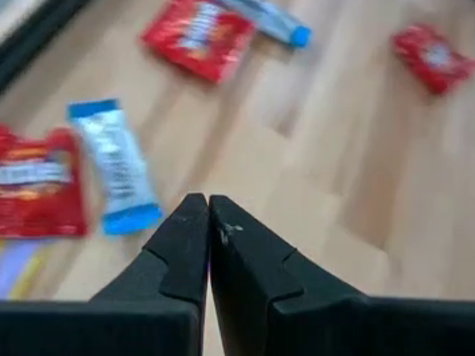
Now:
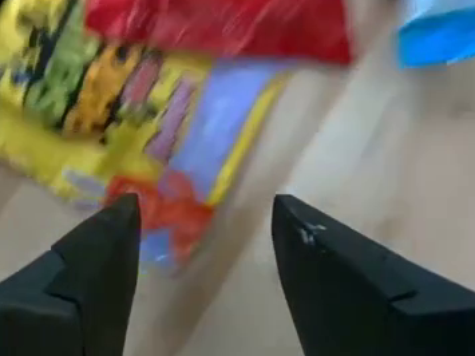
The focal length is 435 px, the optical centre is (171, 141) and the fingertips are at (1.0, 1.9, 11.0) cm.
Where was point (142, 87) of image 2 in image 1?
out of view
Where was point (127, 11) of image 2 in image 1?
out of view
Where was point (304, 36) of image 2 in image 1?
[58, 224]
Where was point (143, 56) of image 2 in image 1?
out of view
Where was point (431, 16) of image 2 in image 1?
[117, 211]
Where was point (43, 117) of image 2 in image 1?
out of view
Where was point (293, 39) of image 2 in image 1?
[53, 226]
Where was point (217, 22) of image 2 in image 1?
[10, 219]
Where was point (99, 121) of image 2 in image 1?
out of view
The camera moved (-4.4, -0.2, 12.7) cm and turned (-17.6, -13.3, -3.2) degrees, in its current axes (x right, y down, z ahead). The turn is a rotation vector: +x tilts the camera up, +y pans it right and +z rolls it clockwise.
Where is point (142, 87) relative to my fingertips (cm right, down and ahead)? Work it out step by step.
In image 1: out of view, so can't triangulate
Estimated depth ≈ 11.7 cm
Right of the camera = (x − centre x) × depth / focal length = (142 − 171) × 11.7 / 435 = -0.8 cm
Down from the camera = (y − centre y) × depth / focal length = (87 − 141) × 11.7 / 435 = -1.5 cm
From the fingertips = (right, down, depth) − fingertips = (-0.8, -1.5, 11.7) − (1.0, 1.9, 11.0) = (-1.8, -3.4, 0.7) cm
If I closed now, would that point be between the fingertips? no
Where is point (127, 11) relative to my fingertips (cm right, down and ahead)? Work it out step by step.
In image 1: out of view, so can't triangulate
Estimated depth ≈ 11.5 cm
Right of the camera = (x − centre x) × depth / focal length = (127 − 171) × 11.5 / 435 = -1.2 cm
Down from the camera = (y − centre y) × depth / focal length = (11 − 141) × 11.5 / 435 = -3.4 cm
From the fingertips = (right, down, depth) − fingertips = (-1.2, -3.4, 11.5) − (1.0, 1.9, 11.0) = (-2.2, -5.3, 0.5) cm
If I closed now, would that point be between the fingertips? no
